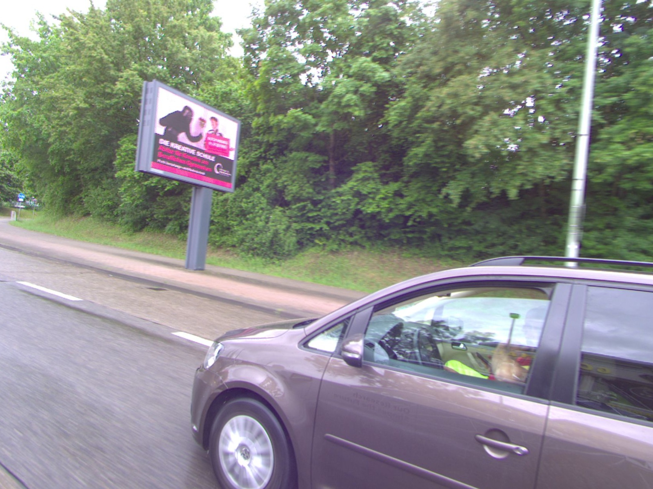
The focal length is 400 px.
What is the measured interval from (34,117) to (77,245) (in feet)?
47.0

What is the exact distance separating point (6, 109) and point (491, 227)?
33.1 m

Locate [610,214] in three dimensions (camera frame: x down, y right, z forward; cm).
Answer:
(-96, 951, 1351)

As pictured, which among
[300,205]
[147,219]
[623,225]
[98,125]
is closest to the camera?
[623,225]

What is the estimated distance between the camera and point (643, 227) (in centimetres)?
1265

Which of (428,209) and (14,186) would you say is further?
(14,186)

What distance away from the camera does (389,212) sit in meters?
17.4

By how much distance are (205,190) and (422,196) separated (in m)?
7.89

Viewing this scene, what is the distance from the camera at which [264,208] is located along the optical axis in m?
19.7

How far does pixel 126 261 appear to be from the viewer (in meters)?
15.3

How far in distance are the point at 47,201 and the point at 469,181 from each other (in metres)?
34.8

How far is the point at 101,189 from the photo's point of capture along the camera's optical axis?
28825mm

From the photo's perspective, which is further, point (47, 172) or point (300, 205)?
point (47, 172)

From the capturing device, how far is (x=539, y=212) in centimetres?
1744

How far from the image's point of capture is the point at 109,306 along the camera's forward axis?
7.53 metres

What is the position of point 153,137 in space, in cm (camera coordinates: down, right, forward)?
(-323, -542, 1273)

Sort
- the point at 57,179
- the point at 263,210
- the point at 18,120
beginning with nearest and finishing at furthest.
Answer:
the point at 263,210, the point at 18,120, the point at 57,179

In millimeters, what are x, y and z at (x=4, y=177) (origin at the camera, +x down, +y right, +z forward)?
(-11107, -55000, 69084)

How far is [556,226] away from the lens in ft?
46.9

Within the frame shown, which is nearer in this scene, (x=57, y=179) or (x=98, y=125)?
(x=98, y=125)

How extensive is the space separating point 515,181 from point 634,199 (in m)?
4.53

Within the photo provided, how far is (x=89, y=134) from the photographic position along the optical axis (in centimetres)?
2275

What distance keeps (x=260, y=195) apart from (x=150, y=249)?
783 centimetres
